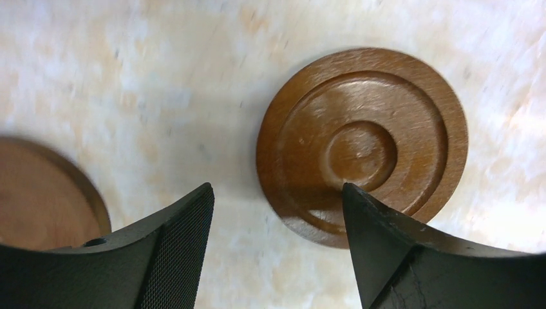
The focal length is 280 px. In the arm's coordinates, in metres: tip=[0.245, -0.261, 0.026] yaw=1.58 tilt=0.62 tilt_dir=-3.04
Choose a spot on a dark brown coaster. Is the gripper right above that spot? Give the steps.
Dark brown coaster: pixel (364, 122)
Where the gripper would land: (278, 186)
Error right in the image ≈ 0.044 m
Error up in the image ≈ 0.036 m
Image right, in the arm's axes = (cos(yaw), sin(yaw)) = (cos(1.58), sin(1.58)) = (-0.009, 1.000)
Image up, in the arm's axes = (-sin(yaw), cos(yaw)) = (-1.000, -0.009)
Move = error right × image right + error up × image up = 0.044 × (-0.009, 1.000) + 0.036 × (-1.000, -0.009) = (-0.036, 0.044) m
Goal = tip + move = (0.245, -0.261) + (-0.036, 0.044) = (0.209, -0.217) m
Length of the move = √((-0.036)² + 0.044²) = 0.057 m
Lined up (within 0.02 m)? 0.057 ≥ 0.02, so no
